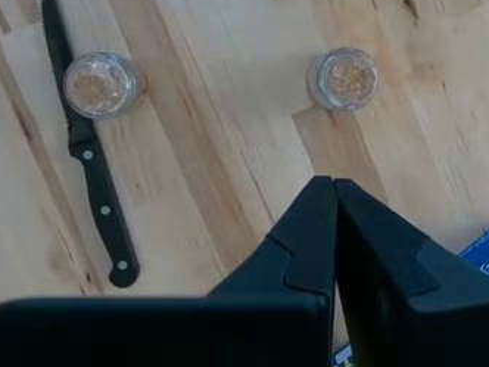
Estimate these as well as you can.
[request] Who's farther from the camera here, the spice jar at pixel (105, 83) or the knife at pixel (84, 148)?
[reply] The knife.
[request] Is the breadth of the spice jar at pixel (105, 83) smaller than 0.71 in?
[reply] No.
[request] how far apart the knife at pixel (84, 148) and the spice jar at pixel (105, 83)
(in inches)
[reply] Approx. 2.8 in.
